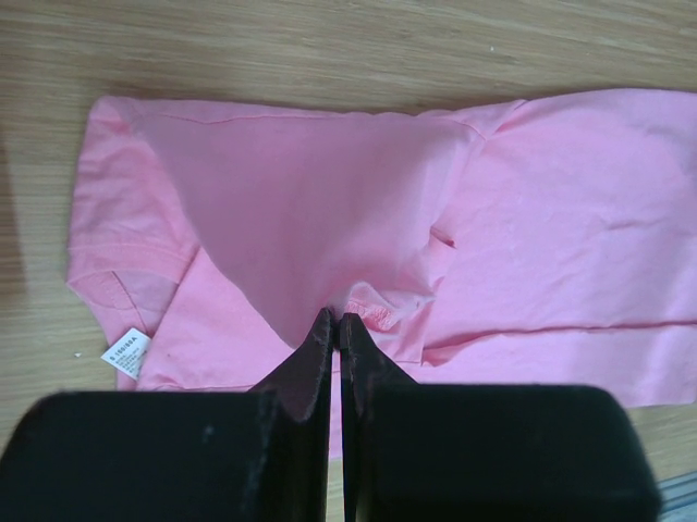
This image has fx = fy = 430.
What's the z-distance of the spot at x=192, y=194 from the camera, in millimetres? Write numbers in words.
two hundred fifty-six millimetres
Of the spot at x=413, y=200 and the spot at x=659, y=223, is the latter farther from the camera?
yes
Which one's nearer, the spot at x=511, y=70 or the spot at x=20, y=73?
the spot at x=20, y=73
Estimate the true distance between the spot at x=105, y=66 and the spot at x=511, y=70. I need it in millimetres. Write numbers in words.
two hundred sixty-one millimetres
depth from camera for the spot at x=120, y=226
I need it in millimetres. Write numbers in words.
two hundred fifty-seven millimetres
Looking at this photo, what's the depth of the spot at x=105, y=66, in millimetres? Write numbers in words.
two hundred twenty-seven millimetres
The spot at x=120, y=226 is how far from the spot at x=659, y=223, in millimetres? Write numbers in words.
four hundred sixty-six millimetres
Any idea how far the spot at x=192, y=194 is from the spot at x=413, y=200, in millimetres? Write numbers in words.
one hundred thirty-two millimetres
